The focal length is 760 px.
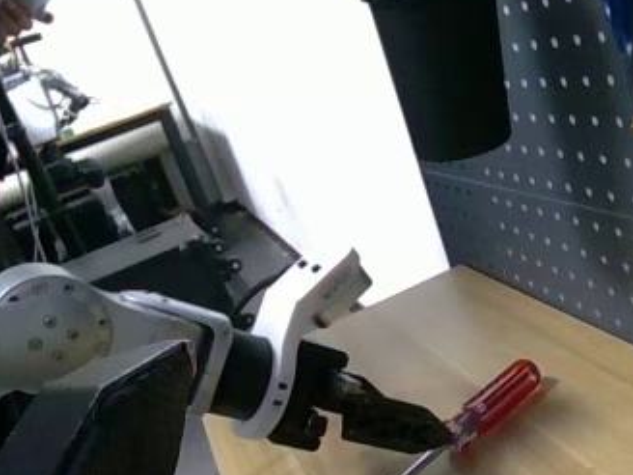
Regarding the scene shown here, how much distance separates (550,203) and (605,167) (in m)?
0.087

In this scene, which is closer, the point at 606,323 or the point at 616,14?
the point at 616,14

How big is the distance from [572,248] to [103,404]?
0.534 metres

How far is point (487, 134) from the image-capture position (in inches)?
17.45

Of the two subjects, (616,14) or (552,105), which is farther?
(552,105)

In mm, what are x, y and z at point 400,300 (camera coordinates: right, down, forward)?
(83, 62, 746)

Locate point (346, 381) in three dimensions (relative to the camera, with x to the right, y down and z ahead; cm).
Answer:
(1.8, 8.4, 43.7)

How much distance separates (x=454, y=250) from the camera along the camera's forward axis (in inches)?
32.30

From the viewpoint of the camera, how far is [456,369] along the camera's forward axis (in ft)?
1.878

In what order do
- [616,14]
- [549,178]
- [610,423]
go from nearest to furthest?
1. [616,14]
2. [610,423]
3. [549,178]

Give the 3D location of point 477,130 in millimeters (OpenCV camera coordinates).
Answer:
(94, -62, 442)

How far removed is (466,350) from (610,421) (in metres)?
0.163

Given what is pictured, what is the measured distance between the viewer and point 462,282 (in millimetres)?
735

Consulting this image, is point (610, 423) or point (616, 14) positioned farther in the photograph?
point (610, 423)

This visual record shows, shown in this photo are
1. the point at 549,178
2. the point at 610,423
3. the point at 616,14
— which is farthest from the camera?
the point at 549,178

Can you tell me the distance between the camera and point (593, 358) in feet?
1.700

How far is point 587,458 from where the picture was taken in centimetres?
42.1

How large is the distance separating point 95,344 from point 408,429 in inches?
7.37

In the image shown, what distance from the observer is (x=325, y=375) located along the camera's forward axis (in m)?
0.436

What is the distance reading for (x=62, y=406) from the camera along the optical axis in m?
0.076

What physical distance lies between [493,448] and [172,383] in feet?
1.335

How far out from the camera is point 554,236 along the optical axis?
58.4 cm

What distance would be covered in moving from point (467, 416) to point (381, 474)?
0.068 meters
